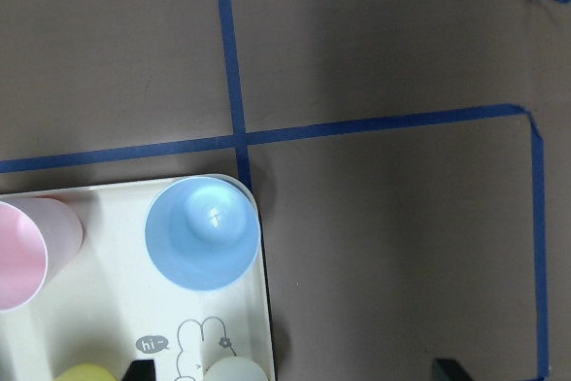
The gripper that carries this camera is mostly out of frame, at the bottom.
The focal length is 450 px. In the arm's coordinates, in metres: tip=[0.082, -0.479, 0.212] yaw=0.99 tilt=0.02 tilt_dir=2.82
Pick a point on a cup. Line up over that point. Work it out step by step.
Cup: at (11, 245)
Where the gripper would land: (281, 250)
Error right in the image ≈ -0.215 m
Error up in the image ≈ 0.013 m
Image right, in the arm's axes = (cos(yaw), sin(yaw)) = (cos(0.99), sin(0.99)) = (0.549, 0.836)
Image up, in the arm's axes = (-sin(yaw), cos(yaw)) = (-0.836, 0.549)
Move = error right × image right + error up × image up = -0.215 × (0.549, 0.836) + 0.013 × (-0.836, 0.549) = (-0.129, -0.173) m
Target = tip + move = (0.082, -0.479) + (-0.129, -0.173) = (-0.047, -0.652) m
Length of the move = √((-0.129)² + (-0.173)²) = 0.216 m
Lined up before the move (within 0.02 m)? 0.216 ≥ 0.02, so no
